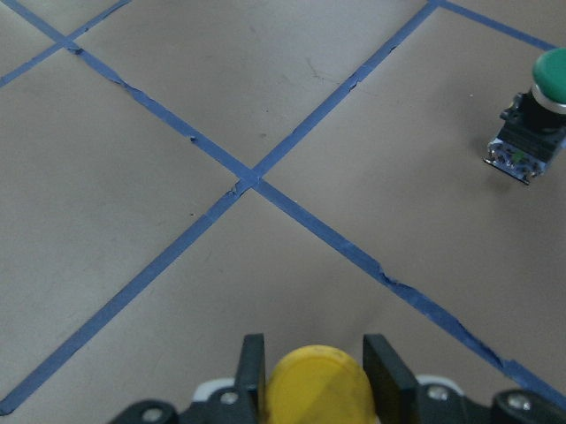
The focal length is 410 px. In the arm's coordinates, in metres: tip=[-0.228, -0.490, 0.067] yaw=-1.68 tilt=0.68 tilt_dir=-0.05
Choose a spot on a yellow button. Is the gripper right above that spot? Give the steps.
Yellow button: at (318, 389)
Going straight down, the gripper lands at: (315, 359)
Gap right in the picture ≈ 0.000 m
Gap up in the picture ≈ -0.013 m
Picture right, in the arm's axes = (cos(yaw), sin(yaw)) = (cos(-1.68), sin(-1.68)) = (-0.109, -0.994)
Picture up, in the arm's axes = (-sin(yaw), cos(yaw)) = (0.994, -0.109)
Move = gap right * picture right + gap up * picture up = 0.000 * (-0.109, -0.994) + (-0.013) * (0.994, -0.109) = (-0.013, 0.001) m
Target = tip + move = (-0.228, -0.490) + (-0.013, 0.001) = (-0.241, -0.489) m
Distance to move = sqrt((-0.013)^2 + 0.001^2) = 0.013 m
Lined up (within 0.02 m)? 0.013 < 0.02, so yes
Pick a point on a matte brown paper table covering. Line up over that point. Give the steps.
Matte brown paper table covering: at (177, 107)
Going straight down, the gripper lands at: (315, 359)
Gap right in the picture ≈ -0.096 m
Gap up in the picture ≈ 0.208 m
Picture right, in the arm's axes = (cos(yaw), sin(yaw)) = (cos(-1.68), sin(-1.68)) = (-0.109, -0.994)
Picture up, in the arm's axes = (-sin(yaw), cos(yaw)) = (0.994, -0.109)
Move = gap right * picture right + gap up * picture up = -0.096 * (-0.109, -0.994) + 0.208 * (0.994, -0.109) = (0.217, 0.073) m
Target = tip + move = (-0.228, -0.490) + (0.217, 0.073) = (-0.011, -0.417) m
Distance to move = sqrt(0.217^2 + 0.073^2) = 0.229 m
Lined up before the move (within 0.02 m)? 0.229 >= 0.02, so no
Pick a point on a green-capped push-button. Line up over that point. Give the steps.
Green-capped push-button: at (531, 124)
Going straight down, the gripper lands at: (315, 359)
Gap right in the picture ≈ 0.131 m
Gap up in the picture ≈ 0.131 m
Picture right, in the arm's axes = (cos(yaw), sin(yaw)) = (cos(-1.68), sin(-1.68)) = (-0.109, -0.994)
Picture up, in the arm's axes = (-sin(yaw), cos(yaw)) = (0.994, -0.109)
Move = gap right * picture right + gap up * picture up = 0.131 * (-0.109, -0.994) + 0.131 * (0.994, -0.109) = (0.116, -0.144) m
Target = tip + move = (-0.228, -0.490) + (0.116, -0.144) = (-0.112, -0.634) m
Distance to move = sqrt(0.116^2 + (-0.144)^2) = 0.185 m
Lined up before the move (within 0.02 m)? 0.185 >= 0.02, so no
